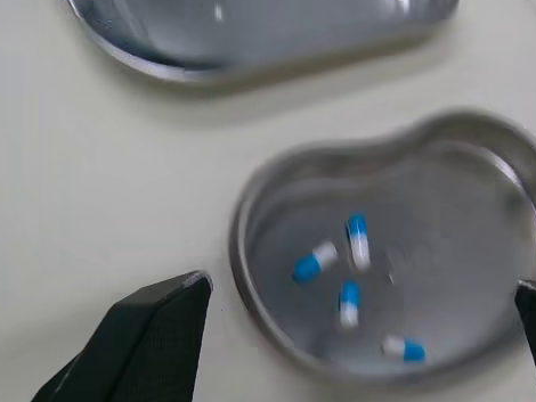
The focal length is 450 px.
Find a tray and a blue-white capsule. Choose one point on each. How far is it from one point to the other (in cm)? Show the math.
Tray: at (469, 207), depth ≈ 23.3 cm
Blue-white capsule: at (400, 347), depth ≈ 19.1 cm
Gap across the image ≈ 7.8 cm
Depth gap = 23.3 − 19.1 = 4.2 cm
Distance = √(gap across the image² + depth gap²) = √(7.8² + 4.2²) = 8.9 cm
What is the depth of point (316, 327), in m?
0.19
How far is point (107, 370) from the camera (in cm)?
6.0
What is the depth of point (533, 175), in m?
0.23
